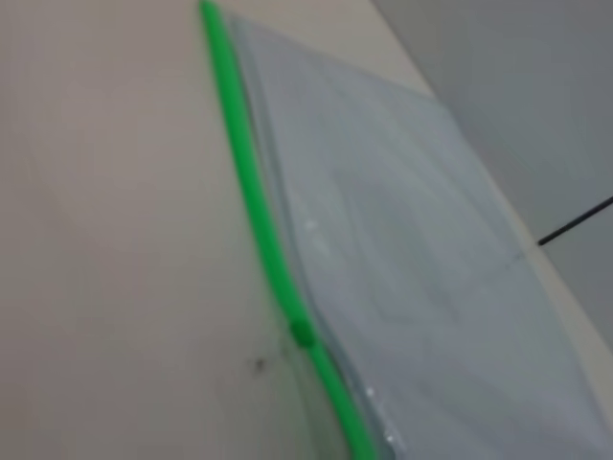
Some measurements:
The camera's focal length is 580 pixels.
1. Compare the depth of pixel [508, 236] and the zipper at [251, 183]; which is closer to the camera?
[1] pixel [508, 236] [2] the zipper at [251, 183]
2
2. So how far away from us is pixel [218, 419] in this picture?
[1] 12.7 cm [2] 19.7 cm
2
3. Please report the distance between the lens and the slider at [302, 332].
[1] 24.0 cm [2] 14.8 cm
1
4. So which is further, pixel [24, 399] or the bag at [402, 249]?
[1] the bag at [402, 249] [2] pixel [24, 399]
1
